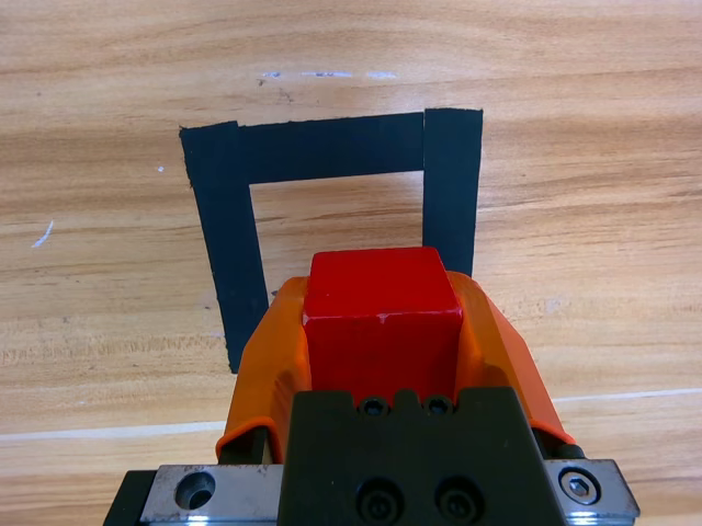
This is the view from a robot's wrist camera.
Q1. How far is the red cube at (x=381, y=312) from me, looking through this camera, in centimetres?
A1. 10.6

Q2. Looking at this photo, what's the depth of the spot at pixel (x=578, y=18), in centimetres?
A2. 13.4

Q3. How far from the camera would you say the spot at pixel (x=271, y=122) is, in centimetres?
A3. 14.5

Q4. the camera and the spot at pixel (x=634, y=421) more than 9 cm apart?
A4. yes

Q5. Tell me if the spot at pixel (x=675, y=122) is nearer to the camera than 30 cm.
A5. yes

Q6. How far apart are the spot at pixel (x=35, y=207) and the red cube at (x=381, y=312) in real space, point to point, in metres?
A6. 0.135

